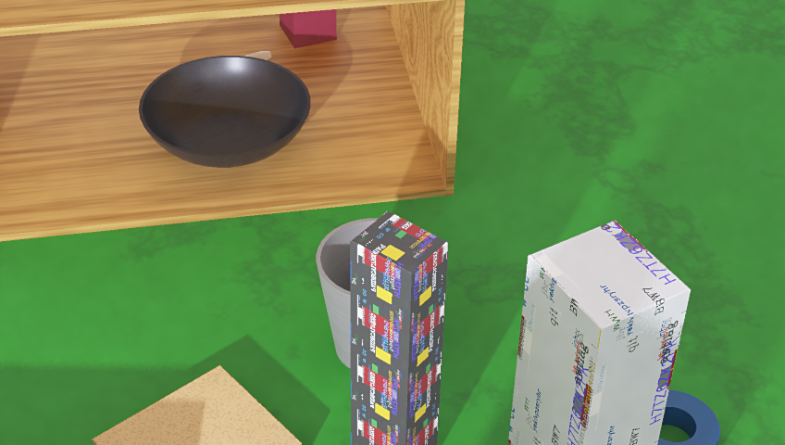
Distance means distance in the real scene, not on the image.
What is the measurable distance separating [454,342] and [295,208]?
19.5cm

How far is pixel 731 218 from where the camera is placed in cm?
115.6

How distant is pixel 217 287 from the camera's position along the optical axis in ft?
3.554

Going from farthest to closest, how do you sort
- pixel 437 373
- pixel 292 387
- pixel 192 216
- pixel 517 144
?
pixel 517 144
pixel 192 216
pixel 292 387
pixel 437 373

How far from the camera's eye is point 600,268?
811mm

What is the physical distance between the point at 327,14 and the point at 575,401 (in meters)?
0.593

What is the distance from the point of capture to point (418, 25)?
1.213 meters

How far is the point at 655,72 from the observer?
1314 millimetres

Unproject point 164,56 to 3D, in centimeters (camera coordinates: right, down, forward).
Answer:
(-21.3, -15.5, 130.9)

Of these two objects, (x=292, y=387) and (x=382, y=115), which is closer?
(x=292, y=387)

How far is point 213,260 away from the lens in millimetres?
1107

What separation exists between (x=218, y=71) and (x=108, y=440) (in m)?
0.416

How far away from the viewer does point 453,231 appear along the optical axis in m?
1.138

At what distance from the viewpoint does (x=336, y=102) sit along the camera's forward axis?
1258 millimetres

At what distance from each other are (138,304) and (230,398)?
142mm

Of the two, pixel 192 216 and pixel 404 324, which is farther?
pixel 192 216

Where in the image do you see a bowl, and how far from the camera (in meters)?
(225, 109), 1.240 meters

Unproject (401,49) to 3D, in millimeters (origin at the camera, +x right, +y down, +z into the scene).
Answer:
(8, -162, 1317)
